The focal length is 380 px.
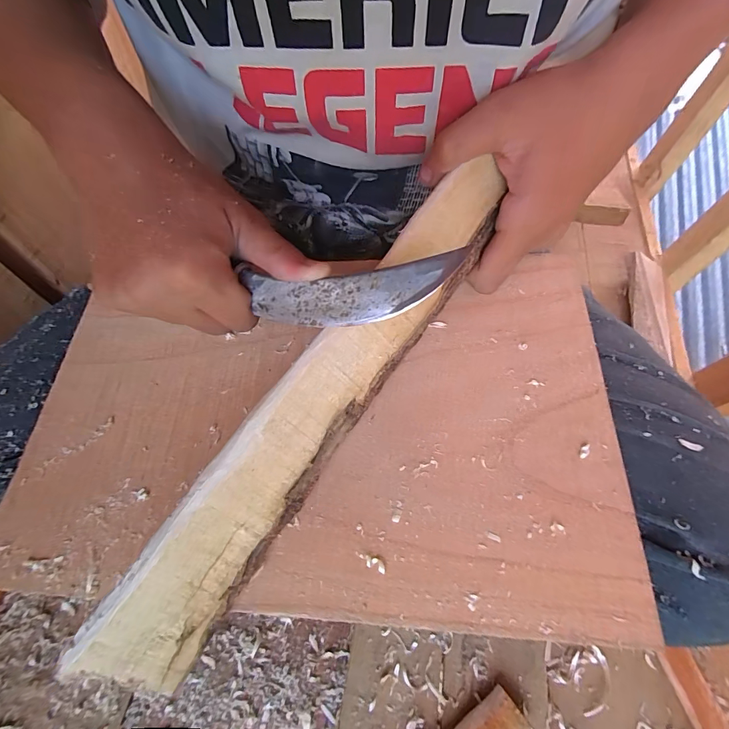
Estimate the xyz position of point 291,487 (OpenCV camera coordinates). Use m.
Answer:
(-0.034, 0.056, 0.176)

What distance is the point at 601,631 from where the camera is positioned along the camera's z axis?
159 mm

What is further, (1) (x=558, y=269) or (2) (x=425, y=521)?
(1) (x=558, y=269)

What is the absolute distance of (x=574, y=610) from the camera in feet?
0.54

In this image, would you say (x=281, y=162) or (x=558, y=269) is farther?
(x=281, y=162)

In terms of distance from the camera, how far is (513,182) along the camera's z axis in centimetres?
20.0

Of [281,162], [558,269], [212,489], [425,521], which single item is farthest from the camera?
[281,162]

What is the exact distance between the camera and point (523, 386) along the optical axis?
0.682ft

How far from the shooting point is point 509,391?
208 millimetres

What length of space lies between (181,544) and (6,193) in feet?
1.19

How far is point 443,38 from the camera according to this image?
185mm

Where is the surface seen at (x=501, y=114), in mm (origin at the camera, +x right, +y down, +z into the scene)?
(67, -123, 187)

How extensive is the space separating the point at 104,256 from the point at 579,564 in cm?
26.1

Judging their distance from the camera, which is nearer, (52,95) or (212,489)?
(212,489)

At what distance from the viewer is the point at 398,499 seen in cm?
19.0

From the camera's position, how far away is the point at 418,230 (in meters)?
0.20

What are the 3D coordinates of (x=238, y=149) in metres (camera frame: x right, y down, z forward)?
(-0.091, -0.155, 0.276)

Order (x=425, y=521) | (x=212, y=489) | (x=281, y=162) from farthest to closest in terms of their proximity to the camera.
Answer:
(x=281, y=162), (x=425, y=521), (x=212, y=489)

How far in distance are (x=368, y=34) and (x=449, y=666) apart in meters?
0.47

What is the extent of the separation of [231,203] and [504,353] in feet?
0.54

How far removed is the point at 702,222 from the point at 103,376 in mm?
682

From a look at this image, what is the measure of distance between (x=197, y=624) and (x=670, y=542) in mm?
221

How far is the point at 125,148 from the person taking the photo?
18.2 cm
